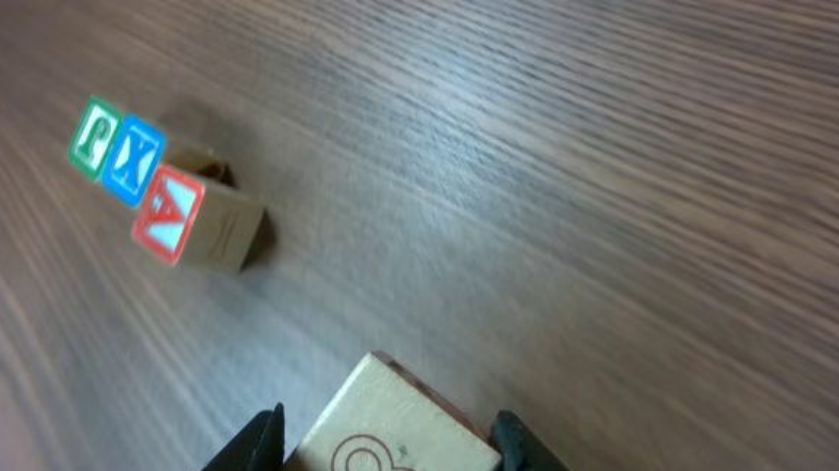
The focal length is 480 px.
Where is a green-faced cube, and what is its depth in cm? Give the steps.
Pixel: (99, 123)
Edge pixels: (79, 170), (109, 105)
Span in the image = √((109 − 79)² + (170 − 105)²) = 72 px
Real span ≈ 3.0 cm
Depth = focal length × real span / span in the image = 480 × 3.0 / 72 = 20.0 cm
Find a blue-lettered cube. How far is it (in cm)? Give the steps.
Pixel: (136, 153)
Edge pixels: (117, 194), (148, 125)
Span in the image = √((148 − 117)² + (194 − 125)²) = 76 px
Real span ≈ 2.9 cm
Depth = focal length × real span / span in the image = 480 × 2.9 / 76 = 18.3 cm
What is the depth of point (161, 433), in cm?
19.8
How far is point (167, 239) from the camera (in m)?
0.165
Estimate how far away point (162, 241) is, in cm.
16.6
